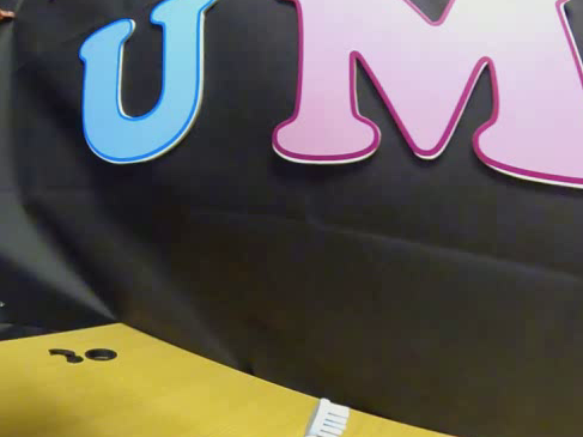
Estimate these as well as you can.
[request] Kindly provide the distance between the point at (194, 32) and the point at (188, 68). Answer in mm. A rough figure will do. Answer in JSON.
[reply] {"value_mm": 66}
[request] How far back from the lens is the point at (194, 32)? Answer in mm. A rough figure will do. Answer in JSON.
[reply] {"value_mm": 469}
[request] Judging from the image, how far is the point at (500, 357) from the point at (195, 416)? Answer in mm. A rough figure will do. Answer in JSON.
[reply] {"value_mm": 340}
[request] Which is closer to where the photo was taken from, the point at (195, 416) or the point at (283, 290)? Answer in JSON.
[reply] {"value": "point at (195, 416)"}
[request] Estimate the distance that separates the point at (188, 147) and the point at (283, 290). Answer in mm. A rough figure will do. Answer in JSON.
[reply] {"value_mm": 243}
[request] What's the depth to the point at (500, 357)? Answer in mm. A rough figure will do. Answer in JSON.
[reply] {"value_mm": 321}
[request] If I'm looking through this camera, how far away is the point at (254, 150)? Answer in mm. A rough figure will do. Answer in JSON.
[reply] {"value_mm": 444}
